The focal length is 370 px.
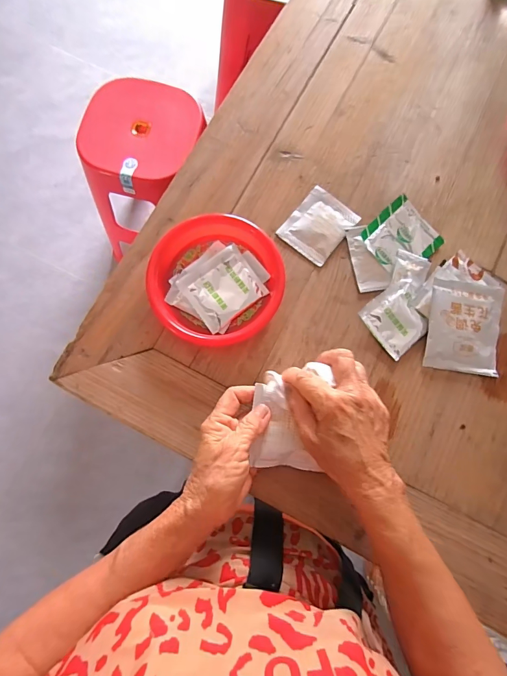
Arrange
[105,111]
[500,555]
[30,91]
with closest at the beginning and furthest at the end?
[500,555] < [105,111] < [30,91]

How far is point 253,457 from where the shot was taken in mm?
349

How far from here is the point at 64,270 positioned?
1272mm

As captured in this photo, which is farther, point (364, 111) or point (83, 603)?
point (364, 111)

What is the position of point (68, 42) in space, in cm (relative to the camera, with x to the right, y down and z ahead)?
(-75.9, -121.2, 149.8)

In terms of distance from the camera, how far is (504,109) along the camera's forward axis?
0.46m

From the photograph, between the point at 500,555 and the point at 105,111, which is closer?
the point at 500,555

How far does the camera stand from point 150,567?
0.29 meters

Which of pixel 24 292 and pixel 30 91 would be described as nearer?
pixel 24 292

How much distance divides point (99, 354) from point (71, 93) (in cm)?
153.6

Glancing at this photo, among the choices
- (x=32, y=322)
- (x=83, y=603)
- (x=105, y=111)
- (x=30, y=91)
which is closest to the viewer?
(x=83, y=603)

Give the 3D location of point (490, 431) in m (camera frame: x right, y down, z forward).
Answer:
(0.245, 0.097, 0.378)

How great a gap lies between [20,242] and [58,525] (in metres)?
0.96

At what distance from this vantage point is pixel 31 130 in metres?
1.40

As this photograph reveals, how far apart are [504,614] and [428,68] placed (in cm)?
62.2

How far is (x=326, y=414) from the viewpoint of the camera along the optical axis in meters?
0.31

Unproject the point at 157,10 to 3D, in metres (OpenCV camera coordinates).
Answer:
(-0.415, -1.423, 1.586)

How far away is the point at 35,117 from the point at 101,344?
1.49m

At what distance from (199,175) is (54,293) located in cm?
103.2

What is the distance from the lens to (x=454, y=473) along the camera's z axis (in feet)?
1.22

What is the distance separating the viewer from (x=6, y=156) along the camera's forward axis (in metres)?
1.38

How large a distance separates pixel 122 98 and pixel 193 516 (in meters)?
0.94

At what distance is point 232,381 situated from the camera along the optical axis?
0.39m
